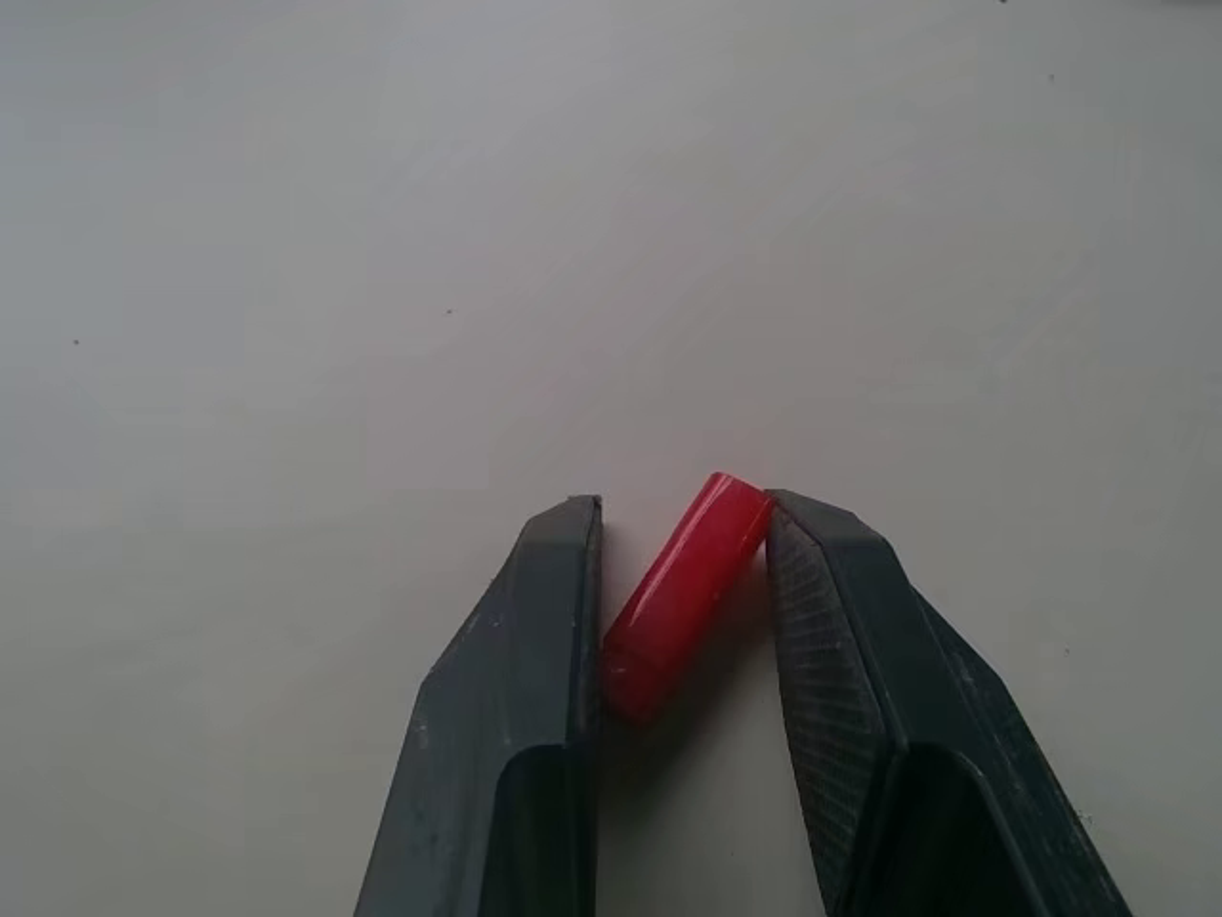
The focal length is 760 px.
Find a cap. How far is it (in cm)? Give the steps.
Location: (686, 591)
Opposite edges: (611, 704), (752, 486)
Span in the image = √((752 - 611)² + (704 - 486)²) = 260 px
Real span ≈ 3.2 cm
Depth = focal length × real span / span in the image = 760 × 3.2 / 260 = 9.4 cm
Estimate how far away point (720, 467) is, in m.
0.111
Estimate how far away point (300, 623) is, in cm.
9.8
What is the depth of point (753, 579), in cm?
10.1
